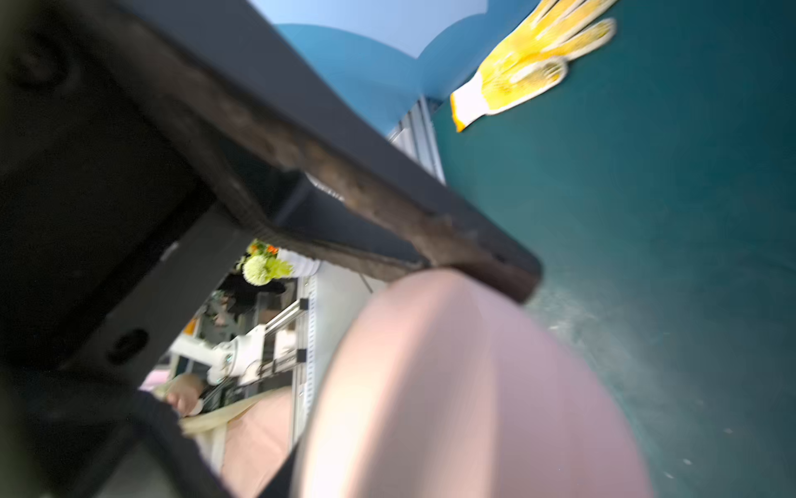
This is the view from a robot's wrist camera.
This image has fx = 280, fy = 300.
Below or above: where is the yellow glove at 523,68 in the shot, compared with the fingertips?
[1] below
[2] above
[2]
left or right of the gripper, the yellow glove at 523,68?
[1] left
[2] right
[2]
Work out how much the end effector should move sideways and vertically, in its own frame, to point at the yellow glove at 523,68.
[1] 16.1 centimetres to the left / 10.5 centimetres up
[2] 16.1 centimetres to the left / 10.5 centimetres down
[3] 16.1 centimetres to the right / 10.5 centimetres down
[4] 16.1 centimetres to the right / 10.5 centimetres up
[4]
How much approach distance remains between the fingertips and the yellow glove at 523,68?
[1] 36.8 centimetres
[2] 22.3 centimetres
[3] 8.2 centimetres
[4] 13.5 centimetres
[1]
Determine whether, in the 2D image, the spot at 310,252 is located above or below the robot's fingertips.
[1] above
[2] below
[1]
